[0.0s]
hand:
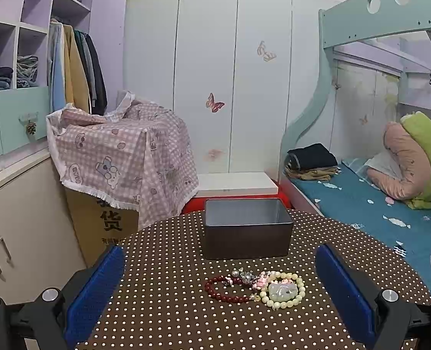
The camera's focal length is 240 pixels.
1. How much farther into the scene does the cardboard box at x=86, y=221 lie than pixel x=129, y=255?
The depth gap between pixel x=129, y=255 and the farther cardboard box at x=86, y=221 is 59.5 cm.
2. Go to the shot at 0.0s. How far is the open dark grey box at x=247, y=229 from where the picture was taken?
The distance from the camera to the open dark grey box at x=247, y=229 is 35.8 cm.
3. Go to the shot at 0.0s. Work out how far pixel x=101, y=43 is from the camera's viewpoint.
Pixel x=101, y=43 is at a depth of 126.2 cm.
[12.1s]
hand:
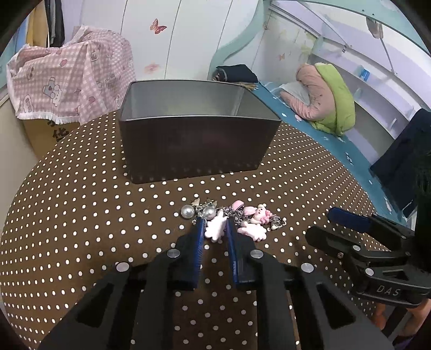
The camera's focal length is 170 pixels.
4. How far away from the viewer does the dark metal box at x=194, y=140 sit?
Judging by eye, the dark metal box at x=194, y=140 is 13.1 cm from the camera.
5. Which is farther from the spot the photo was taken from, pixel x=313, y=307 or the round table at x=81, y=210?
From the camera's viewpoint, the farther of pixel x=313, y=307 and the round table at x=81, y=210 is the round table at x=81, y=210.
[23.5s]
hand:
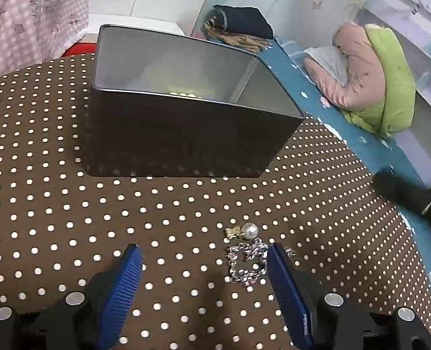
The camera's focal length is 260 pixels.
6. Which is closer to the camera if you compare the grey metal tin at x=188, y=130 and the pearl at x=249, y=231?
When the grey metal tin at x=188, y=130 and the pearl at x=249, y=231 are compared by distance to the camera, the closer is the grey metal tin.
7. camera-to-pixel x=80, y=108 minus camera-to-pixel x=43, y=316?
With pixel x=43, y=316 set to zero depth, pixel x=80, y=108 sits at 13.3 cm.
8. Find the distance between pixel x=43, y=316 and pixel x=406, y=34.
distance from pixel x=43, y=316 to pixel x=406, y=34 is roughly 210.9 cm
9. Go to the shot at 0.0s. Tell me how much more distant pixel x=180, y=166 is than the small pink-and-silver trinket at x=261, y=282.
Along the depth axis, pixel x=180, y=166 lies beyond the small pink-and-silver trinket at x=261, y=282 by 101.4 cm.
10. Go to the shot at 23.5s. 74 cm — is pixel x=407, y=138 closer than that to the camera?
no
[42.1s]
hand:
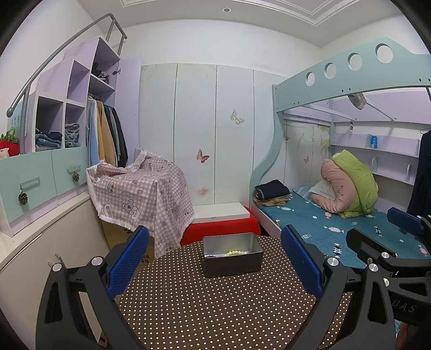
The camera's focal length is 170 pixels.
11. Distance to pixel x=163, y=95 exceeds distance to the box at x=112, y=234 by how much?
The depth gap between the box at x=112, y=234 and the farther pixel x=163, y=95 is 53.4 cm.
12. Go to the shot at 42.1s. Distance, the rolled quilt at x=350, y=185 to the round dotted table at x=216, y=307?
Straight-line distance, the rolled quilt at x=350, y=185 to the round dotted table at x=216, y=307: 147.7 cm.
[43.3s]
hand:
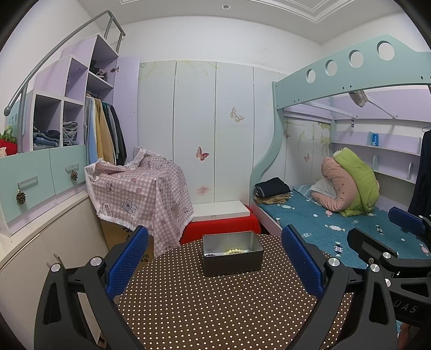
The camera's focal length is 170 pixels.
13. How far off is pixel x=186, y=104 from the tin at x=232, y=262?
A string stretched from the tin at x=232, y=262 to pixel x=186, y=104 would measure 148.0 cm.
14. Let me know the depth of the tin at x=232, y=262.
Judging by eye, the tin at x=232, y=262 is 35.1 cm from the camera.
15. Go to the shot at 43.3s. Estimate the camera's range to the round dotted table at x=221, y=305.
From where the picture was taken, the round dotted table at x=221, y=305 is about 26.6 cm away.
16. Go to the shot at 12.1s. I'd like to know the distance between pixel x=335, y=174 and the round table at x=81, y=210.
From pixel x=335, y=174 to the round table at x=81, y=210 it is 35.1 cm.
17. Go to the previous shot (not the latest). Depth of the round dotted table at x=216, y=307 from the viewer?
The range from the camera to the round dotted table at x=216, y=307 is 26.9 cm.
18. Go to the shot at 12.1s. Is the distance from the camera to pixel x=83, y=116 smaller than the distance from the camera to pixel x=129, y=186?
no
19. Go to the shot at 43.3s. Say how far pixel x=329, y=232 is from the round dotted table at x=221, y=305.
Measured in 3D, the distance from pixel x=329, y=232 to the round dotted table at x=221, y=305 is 105.5 cm.
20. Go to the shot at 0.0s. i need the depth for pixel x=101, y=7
The depth of pixel x=101, y=7 is 116.0 cm.
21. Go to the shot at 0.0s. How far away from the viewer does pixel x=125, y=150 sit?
In camera coordinates, pixel x=125, y=150 has a depth of 84.2 cm.
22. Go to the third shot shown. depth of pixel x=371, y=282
The camera sees pixel x=371, y=282 at a depth of 19.8 cm.
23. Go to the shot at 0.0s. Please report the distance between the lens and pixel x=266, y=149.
From where the picture was taken, pixel x=266, y=149 is about 171.9 cm away.
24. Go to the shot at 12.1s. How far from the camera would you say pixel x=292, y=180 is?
The photo places pixel x=292, y=180 at a depth of 19.7 cm.
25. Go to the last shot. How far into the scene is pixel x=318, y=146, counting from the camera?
The depth of pixel x=318, y=146 is 182.6 cm.
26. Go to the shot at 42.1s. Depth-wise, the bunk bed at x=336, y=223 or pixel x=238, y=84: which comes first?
Of the bunk bed at x=336, y=223 and pixel x=238, y=84, nearest the camera position is the bunk bed at x=336, y=223.
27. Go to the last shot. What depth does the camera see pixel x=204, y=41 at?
Measured from the camera, pixel x=204, y=41 is 138.3 cm away.
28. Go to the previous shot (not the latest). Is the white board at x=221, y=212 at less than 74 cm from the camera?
no
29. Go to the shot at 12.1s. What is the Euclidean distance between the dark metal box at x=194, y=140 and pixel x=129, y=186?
The straight-line distance between the dark metal box at x=194, y=140 and pixel x=129, y=186 is 7.6 cm.
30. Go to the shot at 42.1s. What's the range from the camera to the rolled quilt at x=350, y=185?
The rolled quilt at x=350, y=185 is at a depth of 111.6 cm.
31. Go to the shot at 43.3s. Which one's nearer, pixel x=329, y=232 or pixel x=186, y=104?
Between pixel x=329, y=232 and pixel x=186, y=104, the lens is nearest to pixel x=329, y=232.
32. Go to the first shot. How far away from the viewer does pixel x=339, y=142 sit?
The photo places pixel x=339, y=142 at a depth of 174.0 cm.
